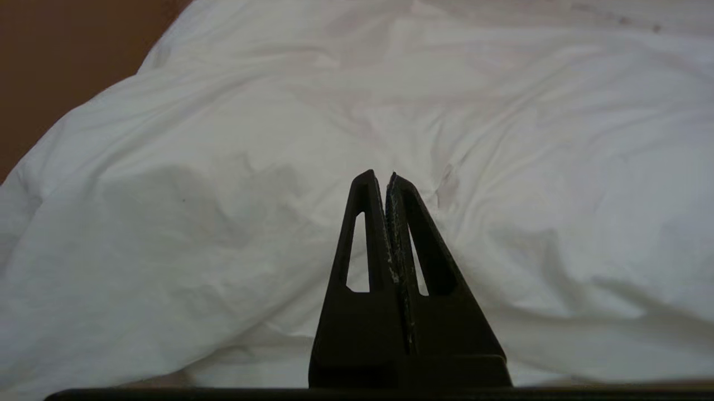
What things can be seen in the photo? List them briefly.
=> A gripper, rumpled fabric, and a brown surface
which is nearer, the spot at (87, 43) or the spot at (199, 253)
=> spot at (199, 253)
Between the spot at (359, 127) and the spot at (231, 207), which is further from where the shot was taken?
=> spot at (359, 127)
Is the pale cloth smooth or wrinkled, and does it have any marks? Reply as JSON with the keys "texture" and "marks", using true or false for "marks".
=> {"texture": "wrinkled", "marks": true}
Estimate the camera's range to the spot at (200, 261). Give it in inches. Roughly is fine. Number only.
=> 15
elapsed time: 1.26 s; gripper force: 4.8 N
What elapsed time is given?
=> The elapsed time is 1.26 s.
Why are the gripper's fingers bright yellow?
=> They aren't yellow; they're black.
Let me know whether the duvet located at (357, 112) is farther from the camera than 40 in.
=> no
